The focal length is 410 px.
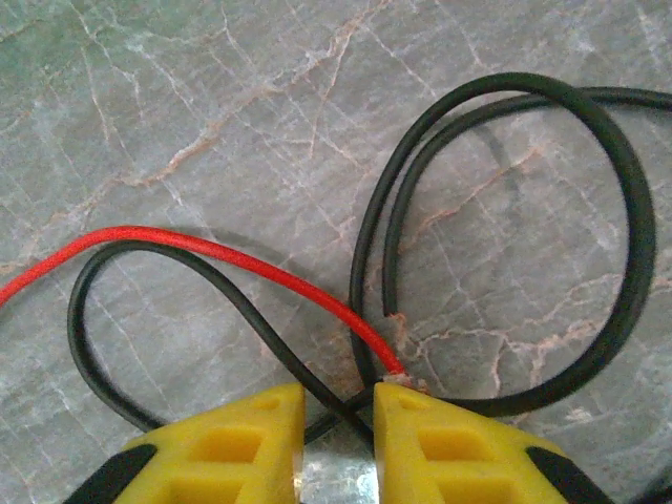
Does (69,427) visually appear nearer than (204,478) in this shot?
No

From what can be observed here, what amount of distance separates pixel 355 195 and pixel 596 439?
0.254ft

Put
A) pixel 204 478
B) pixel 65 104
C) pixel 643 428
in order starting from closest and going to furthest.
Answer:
pixel 204 478 → pixel 643 428 → pixel 65 104

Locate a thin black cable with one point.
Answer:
[236,299]

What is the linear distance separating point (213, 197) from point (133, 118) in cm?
3.1

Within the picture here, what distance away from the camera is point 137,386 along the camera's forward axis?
110 millimetres

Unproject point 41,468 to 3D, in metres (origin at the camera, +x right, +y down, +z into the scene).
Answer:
(-0.085, 0.063, 0.116)

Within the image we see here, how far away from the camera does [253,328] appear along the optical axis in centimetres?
10.1

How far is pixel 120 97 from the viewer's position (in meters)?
0.107

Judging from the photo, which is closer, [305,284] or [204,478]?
[204,478]

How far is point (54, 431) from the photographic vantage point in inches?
4.51

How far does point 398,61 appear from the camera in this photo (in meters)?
0.095

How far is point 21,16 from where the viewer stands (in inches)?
4.37

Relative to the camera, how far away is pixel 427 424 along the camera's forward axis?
0.071m

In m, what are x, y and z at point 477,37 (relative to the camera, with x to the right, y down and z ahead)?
(0.031, -0.048, 0.092)

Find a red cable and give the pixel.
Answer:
(211, 251)

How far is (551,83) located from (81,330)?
0.128m

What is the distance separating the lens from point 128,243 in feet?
0.351

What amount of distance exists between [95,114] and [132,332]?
0.059m
